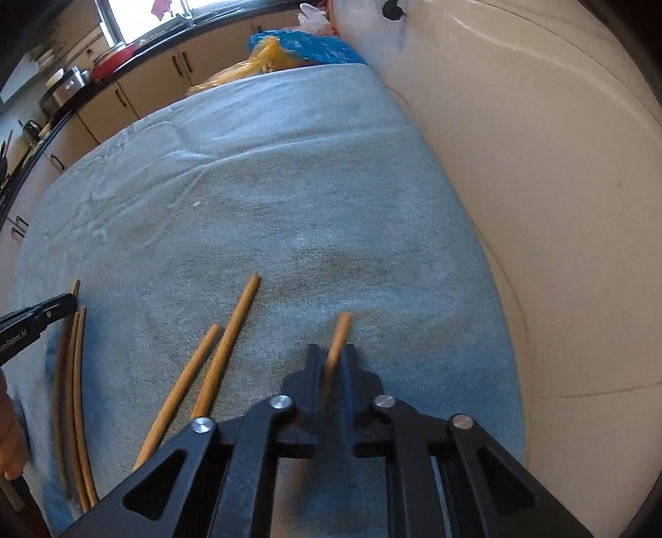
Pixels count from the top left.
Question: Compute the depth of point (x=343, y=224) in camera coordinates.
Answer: Around 16.1 centimetres.

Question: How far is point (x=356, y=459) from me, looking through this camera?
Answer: Around 11.0 centimetres.

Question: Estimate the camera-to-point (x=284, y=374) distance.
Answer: Around 13.0 centimetres.

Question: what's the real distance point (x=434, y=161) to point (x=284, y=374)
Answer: Around 19.6 centimetres.

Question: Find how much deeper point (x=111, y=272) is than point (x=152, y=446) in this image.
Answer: Around 5.5 centimetres.

